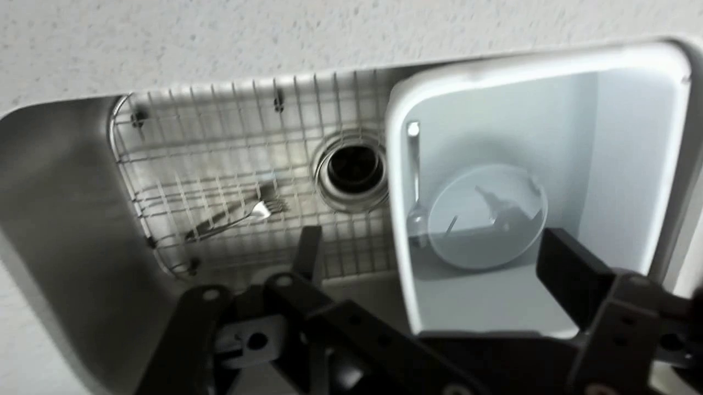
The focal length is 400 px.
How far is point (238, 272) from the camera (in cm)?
69.1
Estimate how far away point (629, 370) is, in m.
0.075
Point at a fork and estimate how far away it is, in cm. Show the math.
Pixel: (269, 206)
Opposite edges: (185, 238), (285, 201)
Size in the image = √((285 - 185)² + (238 - 201)²) = 107 px
Real size ≈ 17.1 cm
Depth = focal length × real size / size in the image = 400 × 17.1 / 107 = 63.9 cm
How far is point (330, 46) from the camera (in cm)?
31.8
